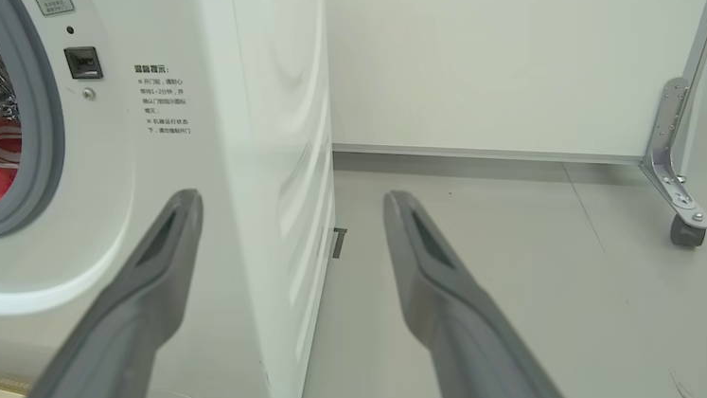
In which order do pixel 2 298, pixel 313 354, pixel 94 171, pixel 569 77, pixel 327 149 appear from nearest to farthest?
pixel 94 171 < pixel 2 298 < pixel 313 354 < pixel 327 149 < pixel 569 77

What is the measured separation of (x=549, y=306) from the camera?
73.7 cm

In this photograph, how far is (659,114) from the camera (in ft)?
2.925

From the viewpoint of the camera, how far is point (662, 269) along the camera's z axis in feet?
2.627

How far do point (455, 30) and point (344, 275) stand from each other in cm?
45.9

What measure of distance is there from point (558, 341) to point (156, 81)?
63.3 cm

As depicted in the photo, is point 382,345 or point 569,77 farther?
point 569,77

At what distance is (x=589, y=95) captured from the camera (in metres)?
0.882

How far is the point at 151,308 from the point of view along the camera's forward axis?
76mm

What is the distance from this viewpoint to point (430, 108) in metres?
0.919

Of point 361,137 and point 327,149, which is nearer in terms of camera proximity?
point 327,149

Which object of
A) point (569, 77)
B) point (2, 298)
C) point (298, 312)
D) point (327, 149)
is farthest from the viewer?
point (569, 77)

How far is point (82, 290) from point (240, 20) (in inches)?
10.16

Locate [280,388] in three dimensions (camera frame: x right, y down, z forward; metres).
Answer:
(-0.074, 0.187, 0.457)

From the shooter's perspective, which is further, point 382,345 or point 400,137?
point 400,137

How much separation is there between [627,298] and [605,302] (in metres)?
0.038

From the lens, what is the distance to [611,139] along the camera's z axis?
92.6 cm

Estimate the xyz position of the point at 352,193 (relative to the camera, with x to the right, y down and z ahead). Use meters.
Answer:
(-0.008, -0.013, 0.985)

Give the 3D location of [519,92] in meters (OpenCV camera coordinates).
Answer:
(0.288, -0.192, 0.888)

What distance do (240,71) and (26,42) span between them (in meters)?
0.139

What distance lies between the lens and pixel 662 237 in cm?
86.7

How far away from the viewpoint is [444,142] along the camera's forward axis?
0.957 meters

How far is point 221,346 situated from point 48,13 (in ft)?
0.937
